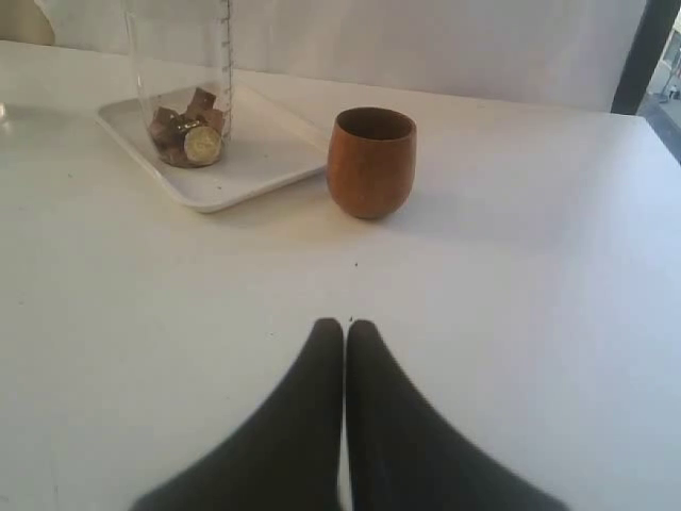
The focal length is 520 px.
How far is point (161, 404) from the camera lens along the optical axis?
0.286m

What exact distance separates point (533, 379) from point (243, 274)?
0.670ft

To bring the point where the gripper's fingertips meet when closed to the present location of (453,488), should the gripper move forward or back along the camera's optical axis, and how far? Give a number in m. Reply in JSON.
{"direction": "back", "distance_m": 0.061}

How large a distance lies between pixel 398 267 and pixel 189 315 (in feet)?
0.506

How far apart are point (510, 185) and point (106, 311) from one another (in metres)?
0.372

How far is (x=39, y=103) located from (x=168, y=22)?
279 millimetres

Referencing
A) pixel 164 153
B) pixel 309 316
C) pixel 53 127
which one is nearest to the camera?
pixel 309 316

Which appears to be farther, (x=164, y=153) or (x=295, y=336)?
(x=164, y=153)

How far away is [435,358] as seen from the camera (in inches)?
12.78

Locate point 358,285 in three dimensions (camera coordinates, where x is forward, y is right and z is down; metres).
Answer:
(0.375, 0.013, 0.038)

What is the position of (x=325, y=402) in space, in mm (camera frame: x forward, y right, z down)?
(82, -2, 26)

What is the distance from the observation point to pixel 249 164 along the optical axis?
1.666ft

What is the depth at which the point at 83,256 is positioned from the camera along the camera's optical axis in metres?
0.383

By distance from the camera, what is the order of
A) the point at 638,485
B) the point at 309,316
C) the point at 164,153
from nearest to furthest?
the point at 638,485 → the point at 309,316 → the point at 164,153

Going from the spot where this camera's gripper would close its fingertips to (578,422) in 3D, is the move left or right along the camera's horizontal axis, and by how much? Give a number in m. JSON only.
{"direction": "right", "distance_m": 0.131}

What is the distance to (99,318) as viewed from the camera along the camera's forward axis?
1.095ft

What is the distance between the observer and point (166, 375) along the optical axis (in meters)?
0.301

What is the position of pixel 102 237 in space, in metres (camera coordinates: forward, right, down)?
(0.402, -0.180, 0.004)

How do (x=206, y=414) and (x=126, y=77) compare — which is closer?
(x=206, y=414)

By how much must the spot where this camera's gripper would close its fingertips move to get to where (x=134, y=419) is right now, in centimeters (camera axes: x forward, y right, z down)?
(15.7, -10.9, 6.4)

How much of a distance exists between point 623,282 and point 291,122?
35.9 cm

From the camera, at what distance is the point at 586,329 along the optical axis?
35.4 cm

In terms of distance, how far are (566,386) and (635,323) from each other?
90 millimetres

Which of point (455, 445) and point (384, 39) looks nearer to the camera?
point (455, 445)

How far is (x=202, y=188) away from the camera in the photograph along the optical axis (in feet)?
1.528

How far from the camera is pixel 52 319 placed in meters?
0.331

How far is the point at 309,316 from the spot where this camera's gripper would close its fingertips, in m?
0.228
